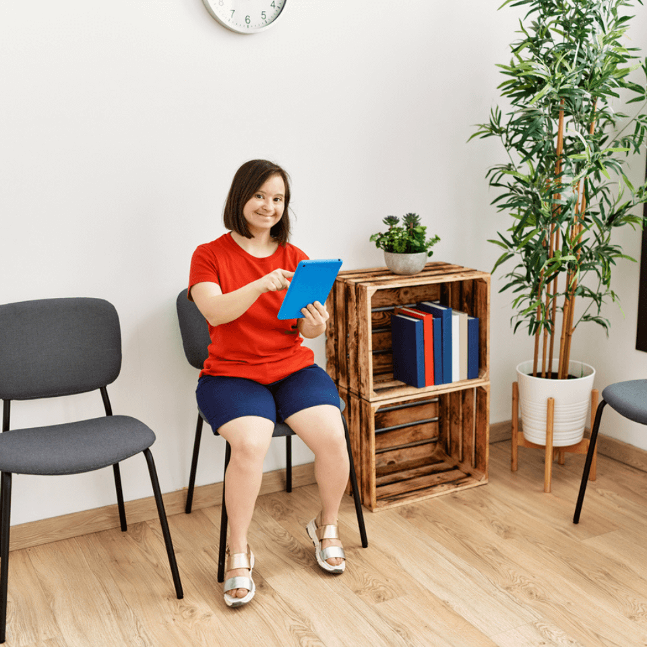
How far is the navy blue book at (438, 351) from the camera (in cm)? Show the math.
Opposite edges: (437, 317), (438, 384)
Physical span ~ 25.0 cm
Span in the image = sqrt((438 - 437)**2 + (384 - 317)**2) = 67 px
Focal length ~ 690 px
Distance = focal length * physical span / span in the image = 690 * 25.0 / 67 = 257.5 cm
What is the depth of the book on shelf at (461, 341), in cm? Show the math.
Opposite edges: (460, 311), (460, 380)
Physical span ~ 25.9 cm
Span in the image = 380 - 311 = 69 px
Distance = focal length * physical span / span in the image = 690 * 25.9 / 69 = 259.0 cm
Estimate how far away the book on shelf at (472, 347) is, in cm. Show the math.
Opposite edges: (473, 317), (473, 378)
Physical span ~ 23.4 cm
Span in the image = 378 - 317 = 61 px
Distance = focal length * physical span / span in the image = 690 * 23.4 / 61 = 264.7 cm
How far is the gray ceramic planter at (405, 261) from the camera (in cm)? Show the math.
Opposite edges: (384, 259), (426, 260)
Physical span ~ 15.3 cm
Span in the image = sqrt((426 - 384)**2 + (260 - 259)**2) = 42 px
Distance = focal length * physical span / span in the image = 690 * 15.3 / 42 = 251.4 cm
